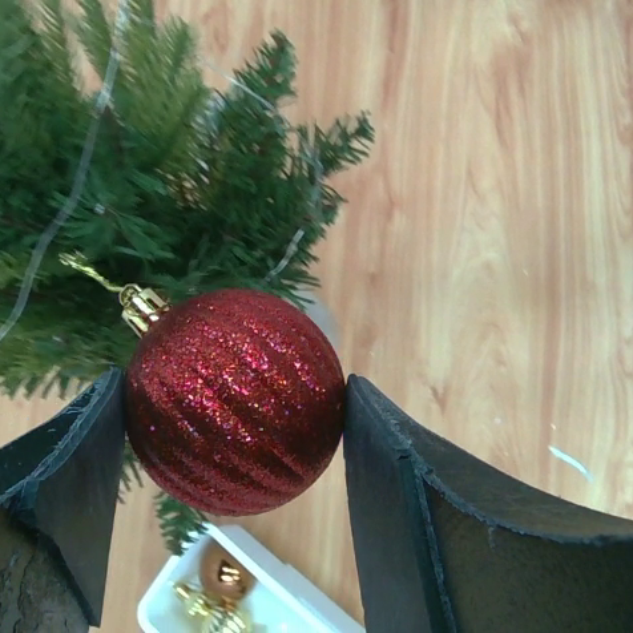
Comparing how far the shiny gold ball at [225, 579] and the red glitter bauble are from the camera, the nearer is the red glitter bauble.
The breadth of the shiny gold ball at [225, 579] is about 4 cm.
